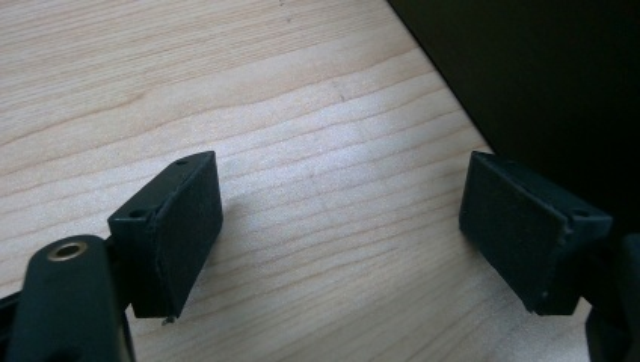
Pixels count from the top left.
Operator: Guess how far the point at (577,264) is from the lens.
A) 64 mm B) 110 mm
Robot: A)
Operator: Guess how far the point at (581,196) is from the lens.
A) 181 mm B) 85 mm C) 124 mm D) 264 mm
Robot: B)
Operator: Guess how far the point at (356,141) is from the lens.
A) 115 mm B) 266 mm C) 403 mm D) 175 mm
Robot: A)
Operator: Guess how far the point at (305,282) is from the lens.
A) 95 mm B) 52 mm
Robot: A)
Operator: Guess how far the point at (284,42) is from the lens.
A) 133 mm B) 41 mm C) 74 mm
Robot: A)
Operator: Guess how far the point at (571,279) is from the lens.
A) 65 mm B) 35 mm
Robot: A)
